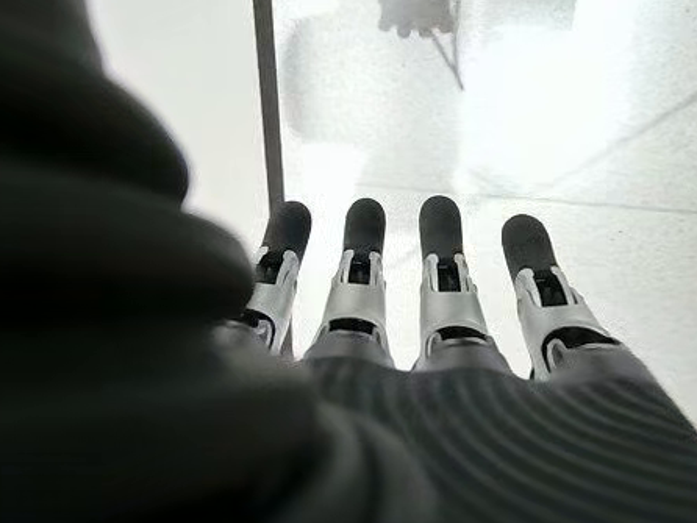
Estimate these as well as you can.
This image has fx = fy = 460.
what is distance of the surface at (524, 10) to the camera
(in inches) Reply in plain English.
18.2in, roughly.

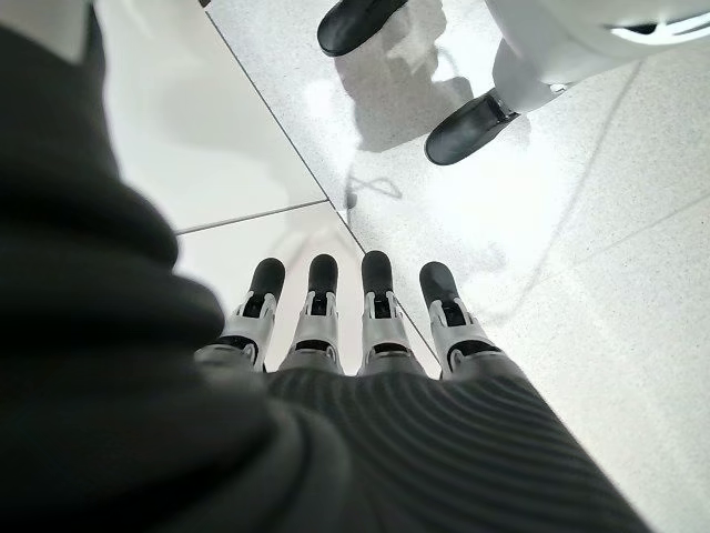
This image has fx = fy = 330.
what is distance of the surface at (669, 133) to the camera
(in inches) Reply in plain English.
16.8in, roughly.

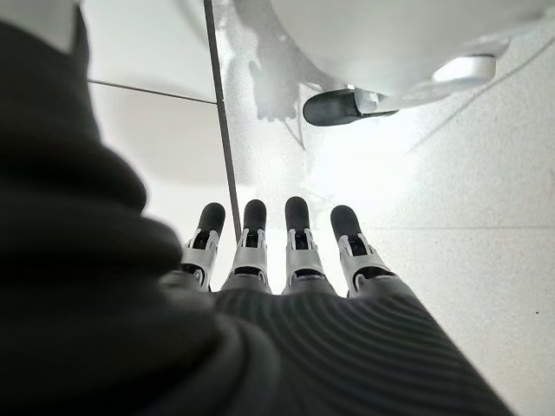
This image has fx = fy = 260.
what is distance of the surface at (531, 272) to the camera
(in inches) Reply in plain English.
19.3in, roughly.

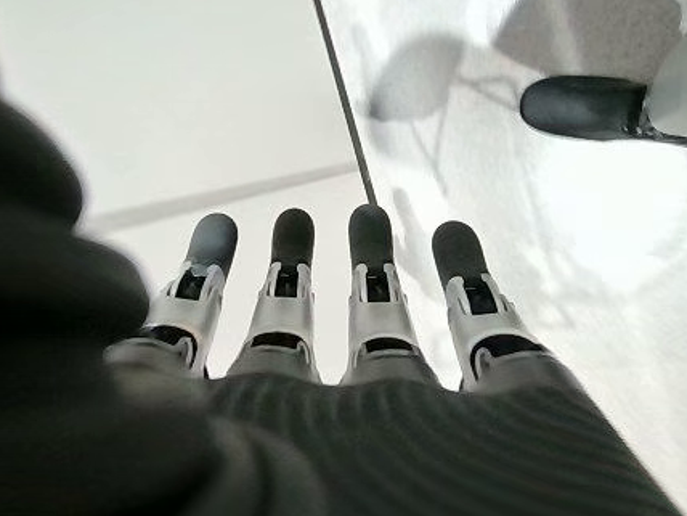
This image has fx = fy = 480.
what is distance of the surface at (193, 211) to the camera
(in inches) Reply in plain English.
10.1in, roughly.

